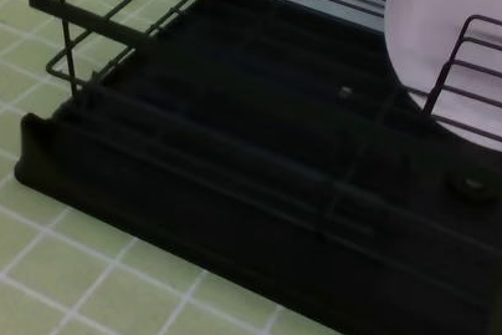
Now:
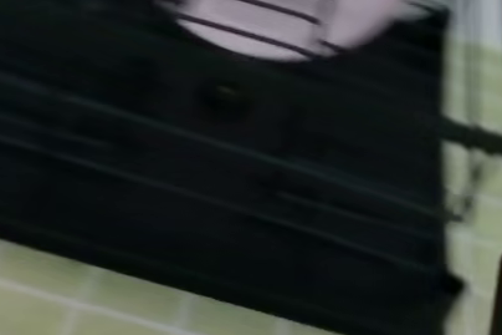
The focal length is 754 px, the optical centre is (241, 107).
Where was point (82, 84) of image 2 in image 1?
[347, 167]
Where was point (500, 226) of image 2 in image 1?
out of view
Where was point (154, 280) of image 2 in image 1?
out of view
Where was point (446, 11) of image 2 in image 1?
out of view
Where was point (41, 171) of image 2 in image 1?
[312, 246]
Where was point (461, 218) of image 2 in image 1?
out of view
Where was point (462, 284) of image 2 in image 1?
out of view
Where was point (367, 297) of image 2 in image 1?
out of view
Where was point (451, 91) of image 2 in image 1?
out of view
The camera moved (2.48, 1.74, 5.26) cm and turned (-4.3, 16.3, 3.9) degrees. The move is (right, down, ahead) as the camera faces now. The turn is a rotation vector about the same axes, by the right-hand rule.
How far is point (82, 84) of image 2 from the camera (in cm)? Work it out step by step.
Same point in image 1: (347, 167)
Lens distortion: small
Corrected for the turn = (347, 167) rotated by (4.3, -16.3, -3.9) degrees = (133, 110)
Disparity in x = 133 - 82 = 51 px
Pixels from centre = 133 - 241 = -108 px
Depth = (focal length * move right - pixels from centre * move ahead) / disparity = (754 * 2.48 - (-108) * 5.26) / 51 = (1869.92 - (-568.08)) / 51 = 2438 / 51 = 47.8 cm
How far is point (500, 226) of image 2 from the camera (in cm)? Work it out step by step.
Same point in image 1: out of view, so can't triangulate
Estimated depth: about 48.9 cm
